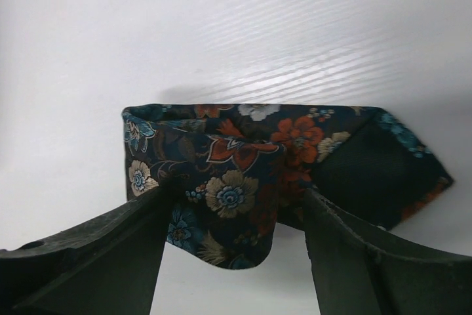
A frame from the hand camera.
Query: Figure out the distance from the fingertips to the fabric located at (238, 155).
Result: Approximately 0.030 m.
